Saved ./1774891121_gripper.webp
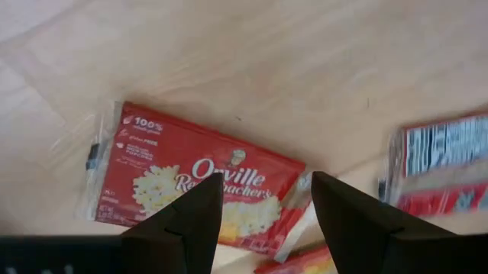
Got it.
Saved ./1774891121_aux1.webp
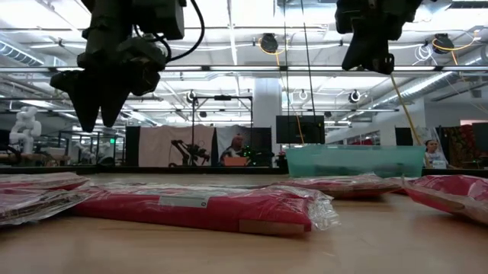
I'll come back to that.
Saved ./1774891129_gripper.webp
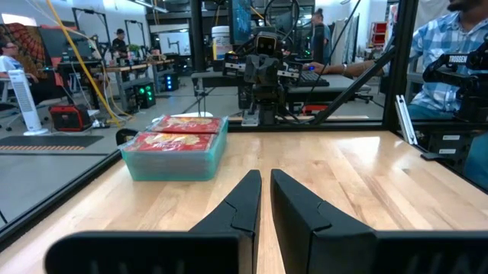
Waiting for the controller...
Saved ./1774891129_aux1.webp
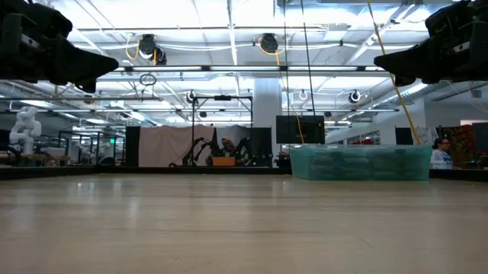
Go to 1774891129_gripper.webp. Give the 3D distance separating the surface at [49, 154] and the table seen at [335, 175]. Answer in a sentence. A straight line from the surface at [49, 154] to the table seen at [335, 175] would be 342.2 cm long.
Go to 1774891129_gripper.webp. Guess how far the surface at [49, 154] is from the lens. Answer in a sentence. In camera coordinates, the surface at [49, 154] has a depth of 286.8 cm.
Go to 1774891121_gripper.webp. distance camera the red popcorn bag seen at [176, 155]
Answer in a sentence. The camera sees the red popcorn bag seen at [176, 155] at a depth of 16.2 cm.
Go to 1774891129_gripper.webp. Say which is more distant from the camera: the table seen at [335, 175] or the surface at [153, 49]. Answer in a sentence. Of the table seen at [335, 175] and the surface at [153, 49], the one with the larger depth is the surface at [153, 49].
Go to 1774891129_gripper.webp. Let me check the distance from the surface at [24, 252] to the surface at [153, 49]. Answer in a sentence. Taking depth into account, the surface at [24, 252] and the surface at [153, 49] are 486.1 cm apart.
